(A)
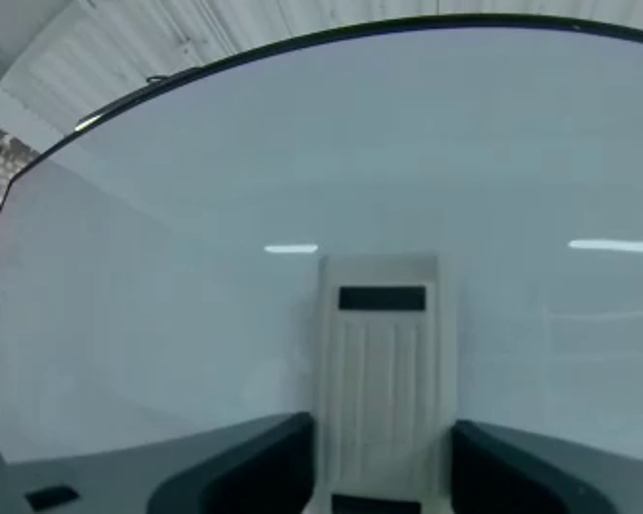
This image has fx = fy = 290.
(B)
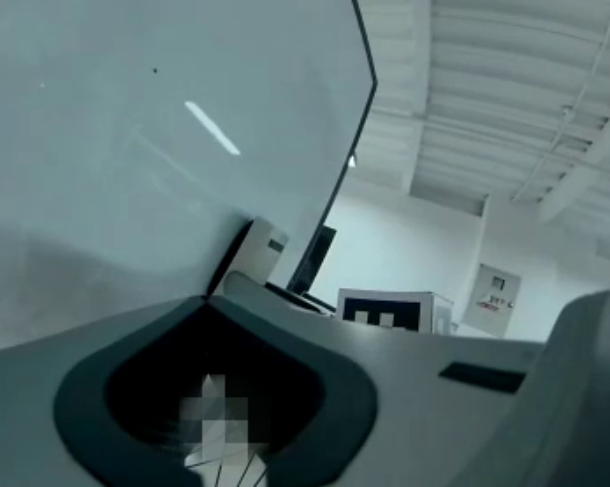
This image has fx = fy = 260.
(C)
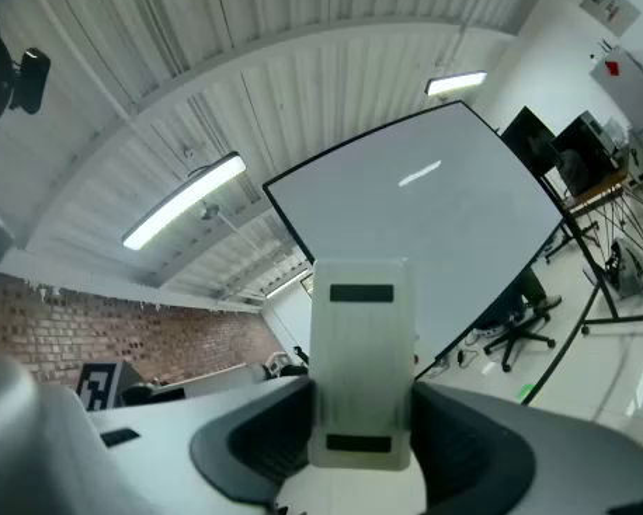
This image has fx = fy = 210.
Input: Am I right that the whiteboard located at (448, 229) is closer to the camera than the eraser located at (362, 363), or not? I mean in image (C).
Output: no
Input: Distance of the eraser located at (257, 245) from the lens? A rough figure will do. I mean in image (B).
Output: 302 mm
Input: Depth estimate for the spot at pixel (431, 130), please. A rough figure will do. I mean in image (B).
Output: 2430 mm
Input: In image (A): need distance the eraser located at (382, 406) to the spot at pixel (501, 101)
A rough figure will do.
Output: 199 mm
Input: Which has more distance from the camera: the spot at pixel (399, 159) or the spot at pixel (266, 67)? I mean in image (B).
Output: the spot at pixel (399, 159)
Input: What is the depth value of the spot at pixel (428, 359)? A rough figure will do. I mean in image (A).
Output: 95 mm
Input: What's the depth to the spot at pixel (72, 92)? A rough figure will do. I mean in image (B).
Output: 99 mm
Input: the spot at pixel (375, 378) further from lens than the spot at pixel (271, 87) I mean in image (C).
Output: no
